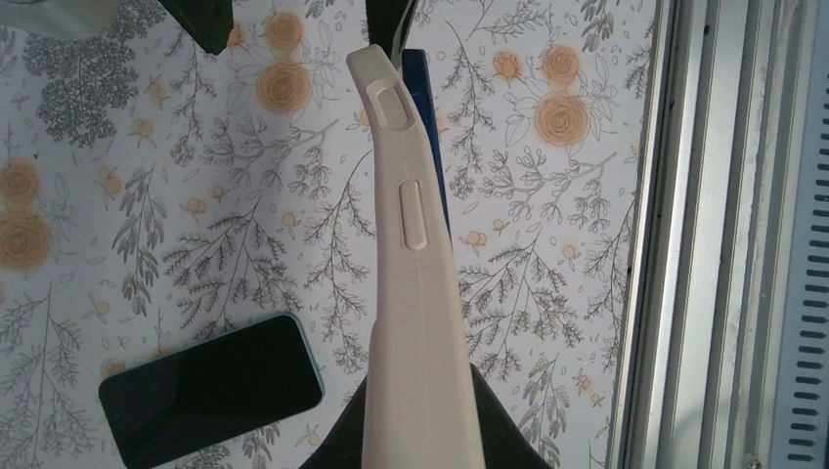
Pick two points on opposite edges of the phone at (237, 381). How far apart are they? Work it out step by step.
Actual size ≈ 14.5 cm
Edges: (111, 429), (310, 355)
Apparent size = √((310 − 111)² + (429 − 355)²) = 212 px
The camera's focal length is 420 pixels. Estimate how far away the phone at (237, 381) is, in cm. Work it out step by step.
Distance = focal length × actual size ÷ apparent size = 420 × 14.5 ÷ 212 = 28.7 cm
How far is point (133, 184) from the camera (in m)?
0.303
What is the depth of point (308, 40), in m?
0.305
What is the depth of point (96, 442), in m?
0.300
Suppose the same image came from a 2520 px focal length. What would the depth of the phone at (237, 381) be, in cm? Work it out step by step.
Distance = focal length × actual size ÷ apparent size = 2520 × 14.5 ÷ 212 = 172.4 cm
